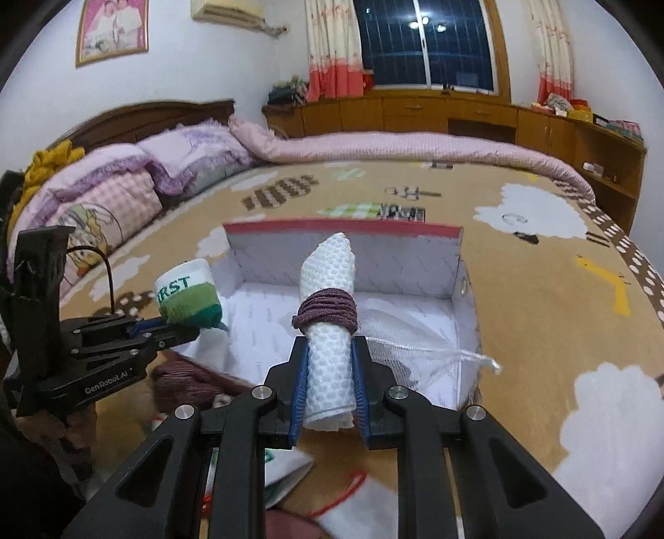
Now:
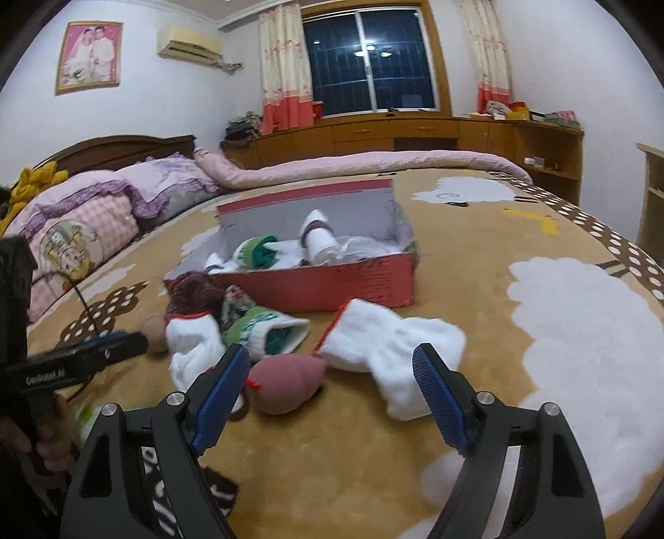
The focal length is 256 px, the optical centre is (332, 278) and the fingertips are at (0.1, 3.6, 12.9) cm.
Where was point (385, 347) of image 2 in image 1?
out of view
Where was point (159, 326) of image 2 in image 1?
[148, 410]
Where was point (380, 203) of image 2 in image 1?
[440, 255]
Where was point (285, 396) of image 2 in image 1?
out of view
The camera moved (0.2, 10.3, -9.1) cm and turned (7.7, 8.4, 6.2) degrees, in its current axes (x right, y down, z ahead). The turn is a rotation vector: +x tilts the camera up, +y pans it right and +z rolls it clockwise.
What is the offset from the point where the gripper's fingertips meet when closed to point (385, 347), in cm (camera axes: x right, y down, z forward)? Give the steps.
Match in image 1: out of view, so can't triangulate
Estimated depth ≈ 14.2 cm
Right of the camera ≈ 3.1 cm
Down from the camera ≈ 4.0 cm
Offset = (right, down, depth) − fingertips = (3.1, 4.0, 14.2) − (0.1, 3.6, 12.9) = (3.0, 0.4, 1.3) cm
Between the fingers? maybe
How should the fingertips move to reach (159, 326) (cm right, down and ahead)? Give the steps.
Match in image 1: (148, 410)
Lens distortion: too large to triangulate
Estimated depth ≈ 20.8 cm
Right of the camera ≈ -17.0 cm
Down from the camera ≈ 4.8 cm
Offset = (right, down, depth) − fingertips = (-17.0, 4.8, 20.8) − (0.1, 3.6, 12.9) = (-17.1, 1.2, 7.9) cm
Between the fingers? no
